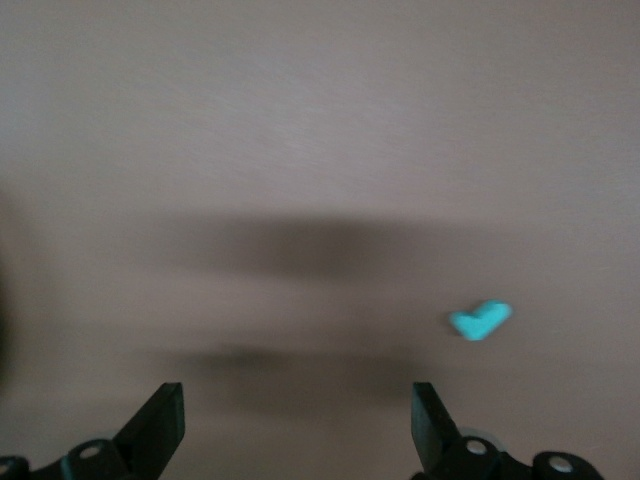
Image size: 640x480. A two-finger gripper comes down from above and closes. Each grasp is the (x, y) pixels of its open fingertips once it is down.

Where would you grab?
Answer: [[470, 288], [487, 348]]

